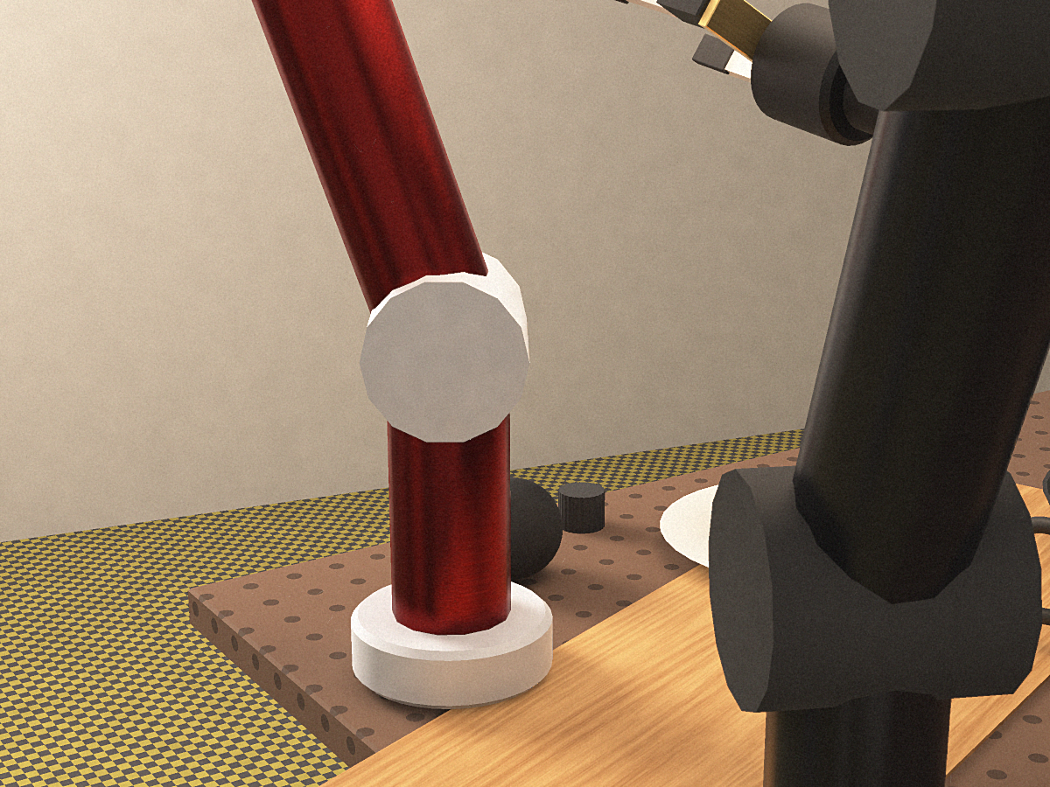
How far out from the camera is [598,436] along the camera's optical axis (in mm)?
3988

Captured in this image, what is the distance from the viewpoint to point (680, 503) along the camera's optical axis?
1202 mm

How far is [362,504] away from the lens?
3.71 metres

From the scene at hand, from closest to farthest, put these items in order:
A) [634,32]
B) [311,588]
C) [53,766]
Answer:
[311,588] → [53,766] → [634,32]

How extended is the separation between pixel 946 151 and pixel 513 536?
2.072 ft

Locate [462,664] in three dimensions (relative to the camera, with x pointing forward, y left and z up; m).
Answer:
(0.921, 0.034, -0.147)

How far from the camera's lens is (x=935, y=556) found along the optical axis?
58.2cm

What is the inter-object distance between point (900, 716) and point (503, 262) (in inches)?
125.43

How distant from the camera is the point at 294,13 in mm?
846

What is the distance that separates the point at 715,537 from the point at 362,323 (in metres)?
3.05

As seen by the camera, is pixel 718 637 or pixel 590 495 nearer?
pixel 718 637

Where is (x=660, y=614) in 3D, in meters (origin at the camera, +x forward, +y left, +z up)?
(1.053, -0.084, -0.137)

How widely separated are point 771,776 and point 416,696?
1.028 ft

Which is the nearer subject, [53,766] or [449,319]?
[449,319]

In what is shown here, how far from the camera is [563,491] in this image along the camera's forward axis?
1.20 meters

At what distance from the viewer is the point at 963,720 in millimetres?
917

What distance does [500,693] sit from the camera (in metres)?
0.93
